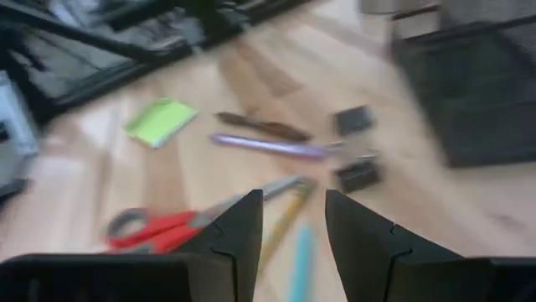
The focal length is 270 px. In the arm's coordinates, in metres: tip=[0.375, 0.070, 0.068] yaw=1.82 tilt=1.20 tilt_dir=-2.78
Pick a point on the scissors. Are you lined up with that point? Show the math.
Scissors: pixel (159, 228)
Going straight down, the gripper lands at: (327, 286)
Gap right in the picture ≈ -0.132 m
Gap up in the picture ≈ 0.057 m
Picture right, in the arm's axes = (cos(yaw), sin(yaw)) = (cos(1.82), sin(1.82)) = (-0.247, 0.969)
Picture up, in the arm's axes = (-sin(yaw), cos(yaw)) = (-0.969, -0.247)
Move = gap right * picture right + gap up * picture up = -0.132 * (-0.247, 0.969) + 0.057 * (-0.969, -0.247) = (-0.023, -0.142) m
Goal = tip + move = (0.375, 0.070) + (-0.023, -0.142) = (0.352, -0.072) m
Length of the move = sqrt((-0.023)^2 + (-0.142)^2) = 0.144 m
Lined up (within 0.02 m)? 0.144 >= 0.02, so no
